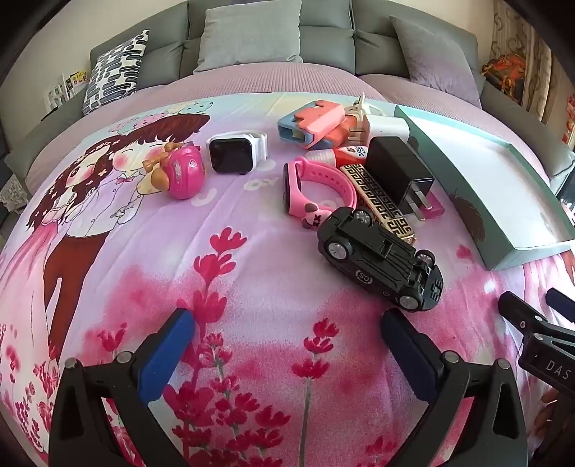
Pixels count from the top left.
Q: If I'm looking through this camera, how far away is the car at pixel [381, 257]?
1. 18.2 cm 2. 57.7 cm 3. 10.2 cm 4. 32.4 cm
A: 3
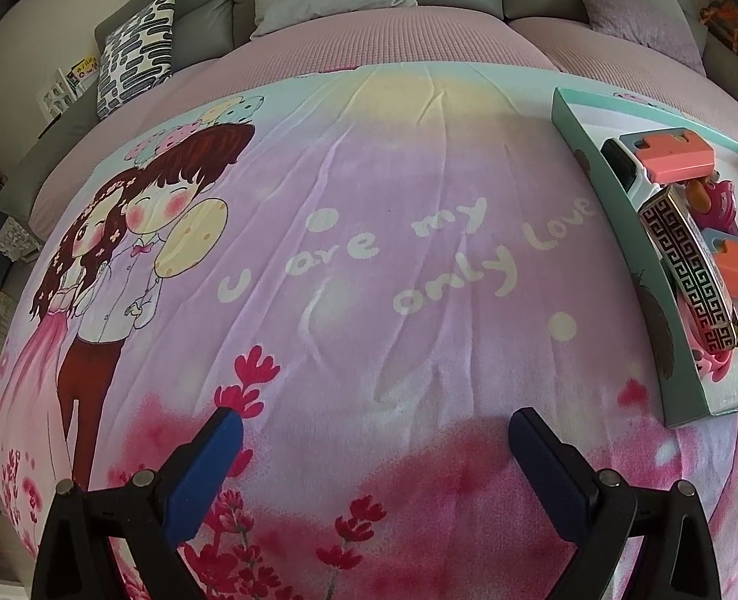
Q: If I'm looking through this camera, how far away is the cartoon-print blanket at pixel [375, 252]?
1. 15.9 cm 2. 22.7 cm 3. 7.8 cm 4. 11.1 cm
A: 1
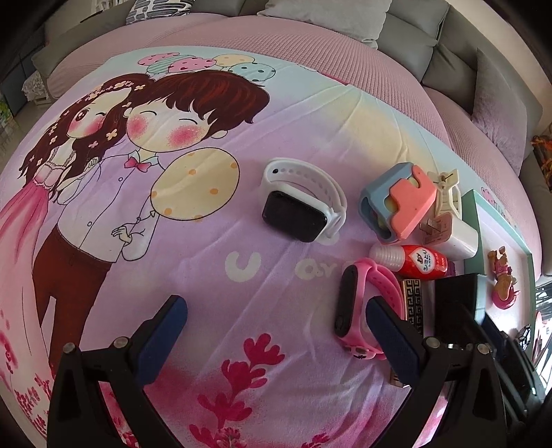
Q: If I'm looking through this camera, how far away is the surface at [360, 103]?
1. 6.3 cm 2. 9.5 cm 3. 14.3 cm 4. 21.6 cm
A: 4
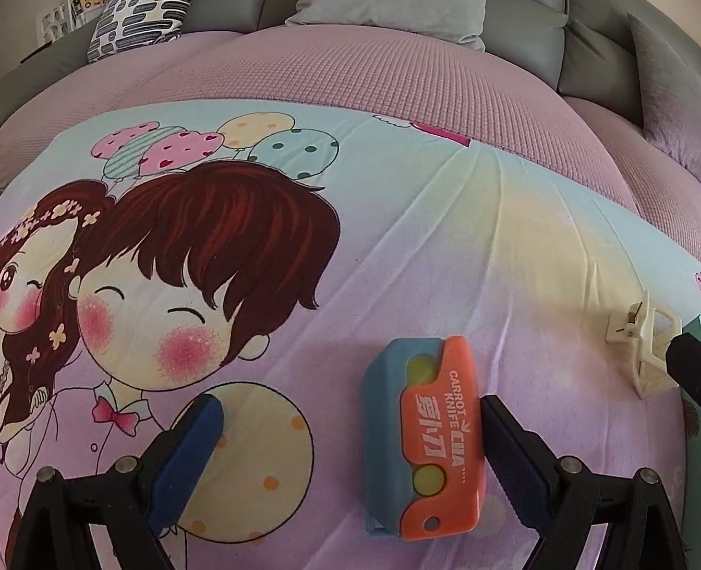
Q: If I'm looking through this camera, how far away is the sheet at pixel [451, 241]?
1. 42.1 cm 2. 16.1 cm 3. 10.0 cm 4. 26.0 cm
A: 2
